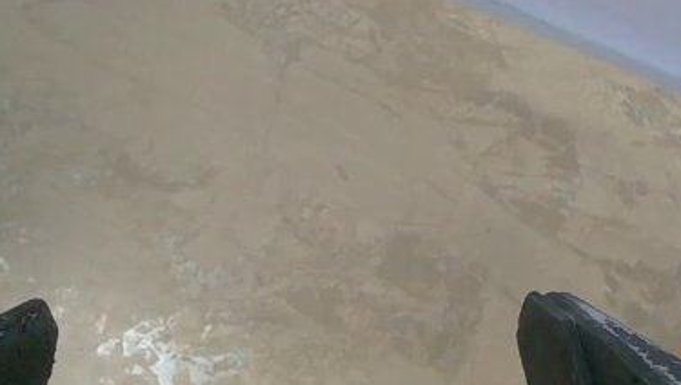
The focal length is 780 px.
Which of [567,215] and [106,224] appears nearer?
[106,224]

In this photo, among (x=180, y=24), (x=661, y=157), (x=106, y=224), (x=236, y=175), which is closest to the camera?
(x=106, y=224)

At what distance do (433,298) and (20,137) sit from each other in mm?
271

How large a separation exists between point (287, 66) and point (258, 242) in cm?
13.7

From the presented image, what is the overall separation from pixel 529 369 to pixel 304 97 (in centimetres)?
40.7

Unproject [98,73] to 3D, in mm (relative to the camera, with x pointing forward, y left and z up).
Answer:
(504, 157, 77)

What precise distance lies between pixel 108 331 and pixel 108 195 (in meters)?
0.084

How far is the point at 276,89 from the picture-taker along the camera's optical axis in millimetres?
533

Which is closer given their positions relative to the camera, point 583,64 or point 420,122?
point 420,122

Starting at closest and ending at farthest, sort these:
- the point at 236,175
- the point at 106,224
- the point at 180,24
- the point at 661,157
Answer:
1. the point at 106,224
2. the point at 236,175
3. the point at 180,24
4. the point at 661,157

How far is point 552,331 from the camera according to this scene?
13.2 centimetres

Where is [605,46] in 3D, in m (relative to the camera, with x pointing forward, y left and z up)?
(0.638, -0.218, 0.120)

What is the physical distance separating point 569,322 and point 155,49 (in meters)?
0.444

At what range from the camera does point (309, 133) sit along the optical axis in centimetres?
52.4

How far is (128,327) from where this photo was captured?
17.04 inches

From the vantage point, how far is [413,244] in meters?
0.504

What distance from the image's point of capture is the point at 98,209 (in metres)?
0.461

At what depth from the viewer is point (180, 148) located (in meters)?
0.494

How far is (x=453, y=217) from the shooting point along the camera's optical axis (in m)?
0.520

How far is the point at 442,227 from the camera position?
0.515 meters

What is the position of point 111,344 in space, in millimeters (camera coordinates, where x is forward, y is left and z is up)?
(426, 125, -83)

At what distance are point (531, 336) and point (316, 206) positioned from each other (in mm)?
356
